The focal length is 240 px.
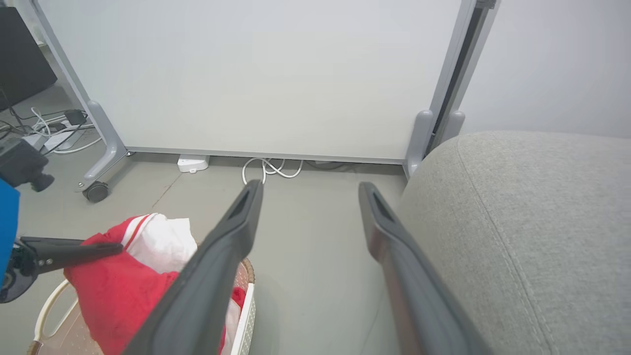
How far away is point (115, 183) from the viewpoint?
767mm

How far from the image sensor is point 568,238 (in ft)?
0.623

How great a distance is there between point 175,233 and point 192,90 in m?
0.472

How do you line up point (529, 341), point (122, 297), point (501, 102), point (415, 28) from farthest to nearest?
point (501, 102)
point (415, 28)
point (122, 297)
point (529, 341)

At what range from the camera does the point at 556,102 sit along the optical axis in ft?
1.812

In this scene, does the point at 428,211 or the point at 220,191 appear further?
the point at 220,191

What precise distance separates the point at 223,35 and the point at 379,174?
1.921 ft

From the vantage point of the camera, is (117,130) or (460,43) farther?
(117,130)

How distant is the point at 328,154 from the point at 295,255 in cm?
31.1

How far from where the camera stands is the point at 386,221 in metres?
0.082

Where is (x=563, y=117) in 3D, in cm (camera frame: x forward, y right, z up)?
(57.3, 62.8, 14.8)

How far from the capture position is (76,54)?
23.46 inches

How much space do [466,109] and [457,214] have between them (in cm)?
45.5

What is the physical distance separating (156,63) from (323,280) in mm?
666

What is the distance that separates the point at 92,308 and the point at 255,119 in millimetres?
537

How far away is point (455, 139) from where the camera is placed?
360 mm

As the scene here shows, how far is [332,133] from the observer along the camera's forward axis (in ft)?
2.235

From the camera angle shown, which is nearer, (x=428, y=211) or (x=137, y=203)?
(x=428, y=211)

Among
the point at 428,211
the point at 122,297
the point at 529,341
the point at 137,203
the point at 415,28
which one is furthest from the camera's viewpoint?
the point at 137,203

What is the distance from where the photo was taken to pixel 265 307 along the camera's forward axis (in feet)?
1.606

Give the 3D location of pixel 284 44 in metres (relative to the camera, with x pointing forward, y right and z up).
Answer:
(0.539, -0.065, 0.296)

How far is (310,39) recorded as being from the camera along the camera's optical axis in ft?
1.730

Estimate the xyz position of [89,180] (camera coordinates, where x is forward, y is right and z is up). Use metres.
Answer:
(0.680, -0.652, -0.015)
